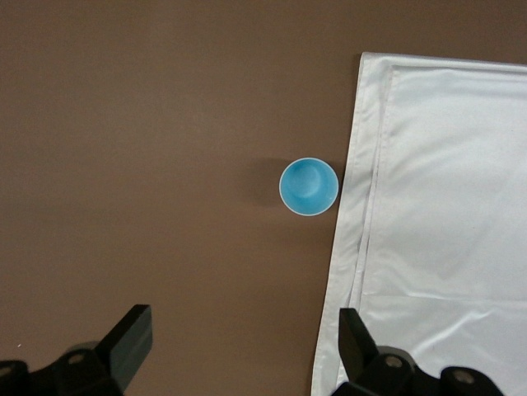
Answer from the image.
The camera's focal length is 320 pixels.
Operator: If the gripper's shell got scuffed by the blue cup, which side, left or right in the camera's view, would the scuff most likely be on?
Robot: right
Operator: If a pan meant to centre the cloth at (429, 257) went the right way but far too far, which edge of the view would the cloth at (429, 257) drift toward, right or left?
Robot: left
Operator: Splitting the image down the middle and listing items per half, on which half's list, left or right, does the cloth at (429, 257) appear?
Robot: right
